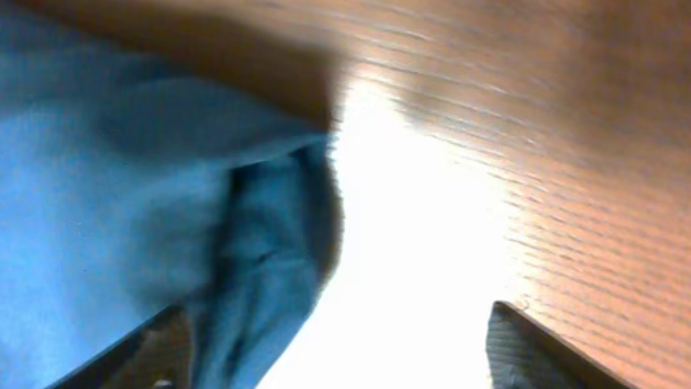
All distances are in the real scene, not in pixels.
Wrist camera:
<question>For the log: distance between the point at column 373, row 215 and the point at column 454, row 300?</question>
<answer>4.3 cm</answer>
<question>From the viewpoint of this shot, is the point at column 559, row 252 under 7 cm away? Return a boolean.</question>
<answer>false</answer>
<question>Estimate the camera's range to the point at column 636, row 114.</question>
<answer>11.7 cm</answer>
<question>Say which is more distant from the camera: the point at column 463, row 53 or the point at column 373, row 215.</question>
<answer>the point at column 373, row 215</answer>
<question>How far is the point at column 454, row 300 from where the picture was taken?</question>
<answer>15.9 cm</answer>
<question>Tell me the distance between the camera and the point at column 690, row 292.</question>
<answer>12.9 cm</answer>
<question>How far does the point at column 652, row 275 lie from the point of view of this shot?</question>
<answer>13.1 cm</answer>
